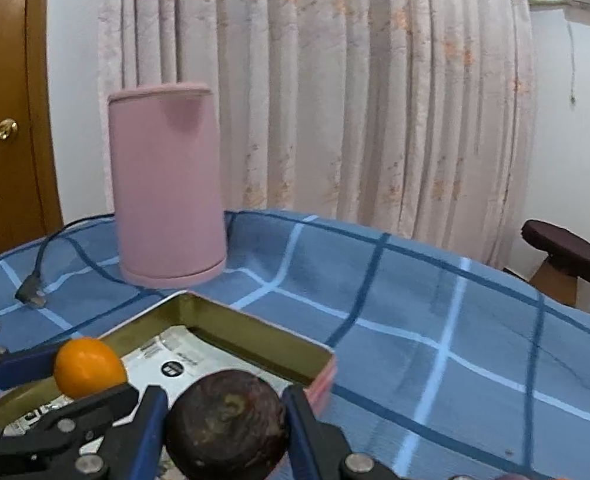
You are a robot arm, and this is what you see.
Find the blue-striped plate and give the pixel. Not in the image
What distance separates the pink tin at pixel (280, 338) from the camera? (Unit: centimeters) 26
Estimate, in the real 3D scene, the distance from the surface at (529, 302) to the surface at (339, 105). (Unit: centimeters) 102
